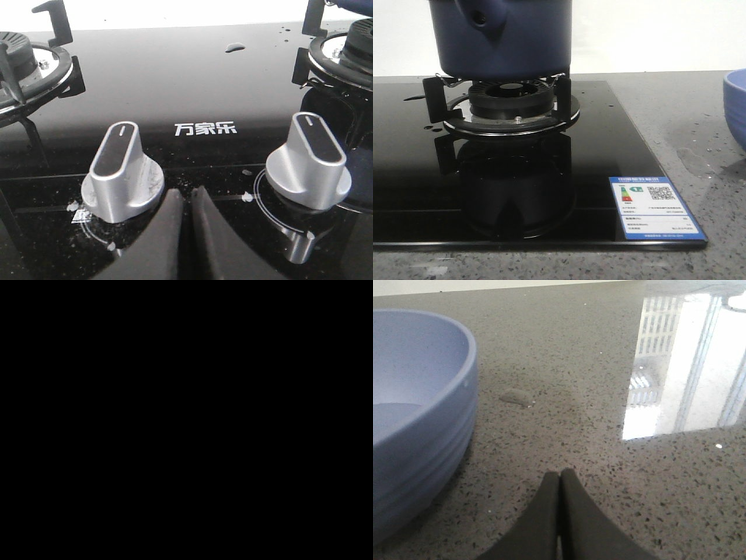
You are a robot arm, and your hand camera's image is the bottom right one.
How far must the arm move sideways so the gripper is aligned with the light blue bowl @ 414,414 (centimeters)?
left by 5.4

